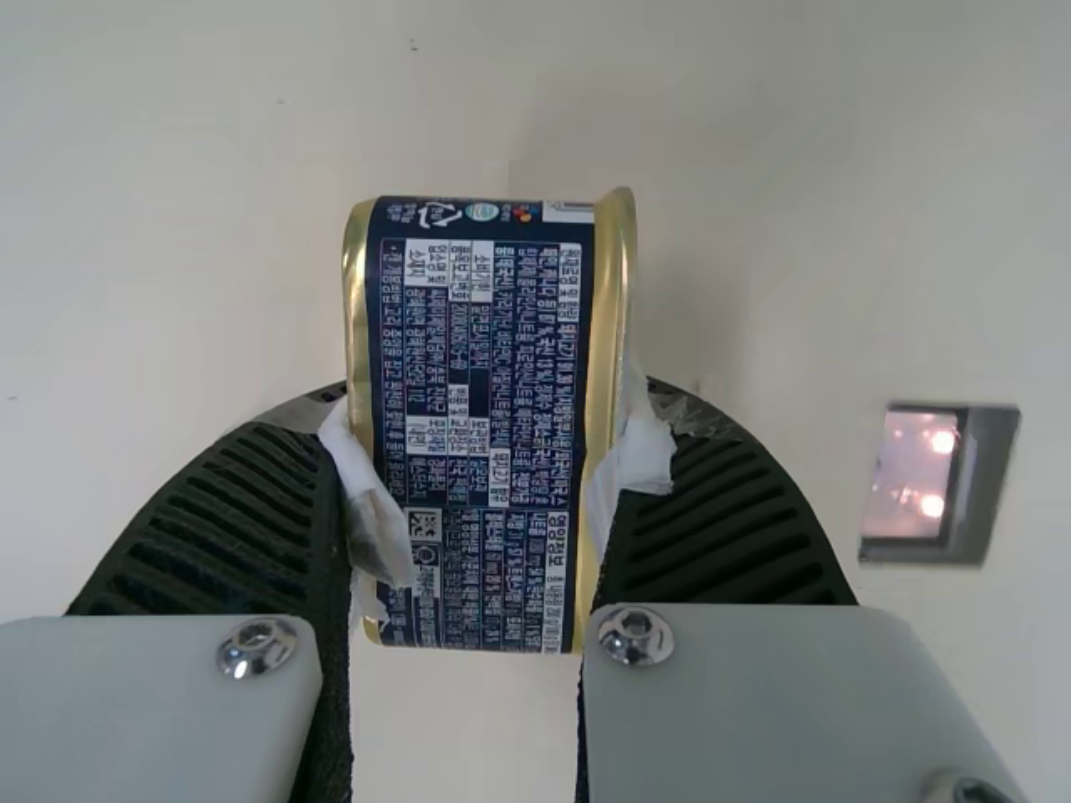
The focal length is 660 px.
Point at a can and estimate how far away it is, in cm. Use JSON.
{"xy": [489, 305], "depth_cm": 10.0}
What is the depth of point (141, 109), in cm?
17.2
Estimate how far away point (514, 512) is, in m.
0.109
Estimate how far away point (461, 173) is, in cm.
18.5
